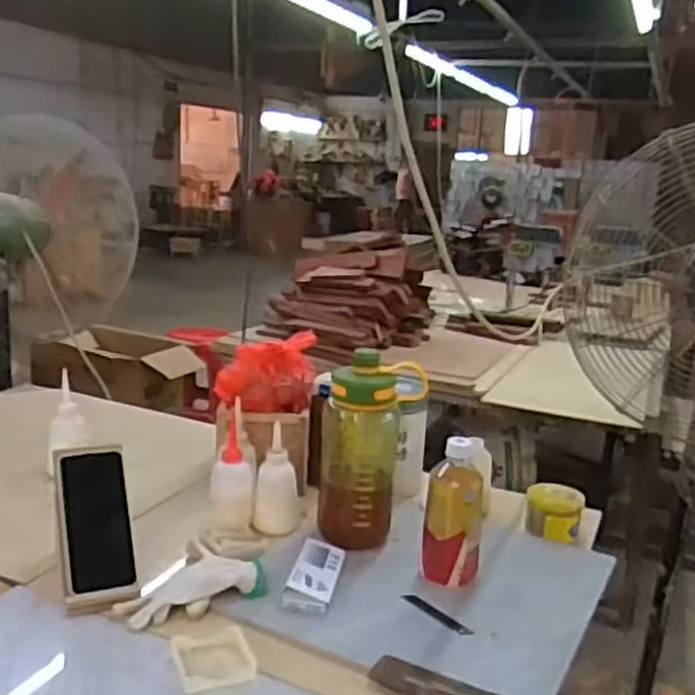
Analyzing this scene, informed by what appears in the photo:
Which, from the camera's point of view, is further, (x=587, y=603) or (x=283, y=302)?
(x=283, y=302)

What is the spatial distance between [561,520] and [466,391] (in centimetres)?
96.2

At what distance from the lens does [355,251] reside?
2542 millimetres

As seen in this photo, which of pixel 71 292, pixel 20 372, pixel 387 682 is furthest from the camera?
pixel 20 372

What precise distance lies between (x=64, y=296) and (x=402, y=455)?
3.855 ft

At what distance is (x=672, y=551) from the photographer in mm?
1605

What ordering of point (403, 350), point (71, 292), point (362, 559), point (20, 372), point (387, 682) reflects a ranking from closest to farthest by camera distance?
point (387, 682), point (362, 559), point (71, 292), point (403, 350), point (20, 372)

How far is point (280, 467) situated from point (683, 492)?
34.89 inches

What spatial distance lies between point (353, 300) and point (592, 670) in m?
1.238

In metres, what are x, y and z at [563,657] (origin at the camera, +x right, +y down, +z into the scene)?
(0.233, 0.335, 0.827)

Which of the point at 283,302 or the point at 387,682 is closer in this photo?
the point at 387,682

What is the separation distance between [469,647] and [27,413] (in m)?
0.933

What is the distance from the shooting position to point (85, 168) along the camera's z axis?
6.405ft

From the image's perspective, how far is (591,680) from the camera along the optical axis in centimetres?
210.5

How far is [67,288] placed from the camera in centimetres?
198.1

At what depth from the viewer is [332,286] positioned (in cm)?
243.7

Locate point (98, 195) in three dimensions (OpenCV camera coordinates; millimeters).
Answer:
(-635, -388, 1973)

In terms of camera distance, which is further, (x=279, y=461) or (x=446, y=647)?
(x=279, y=461)

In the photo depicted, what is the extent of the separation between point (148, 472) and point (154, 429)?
0.076 metres

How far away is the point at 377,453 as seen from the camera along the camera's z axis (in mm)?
1064

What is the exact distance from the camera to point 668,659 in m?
2.131

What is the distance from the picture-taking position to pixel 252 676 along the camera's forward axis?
2.537 ft

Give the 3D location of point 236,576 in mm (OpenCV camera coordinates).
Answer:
(-132, 273, 909)
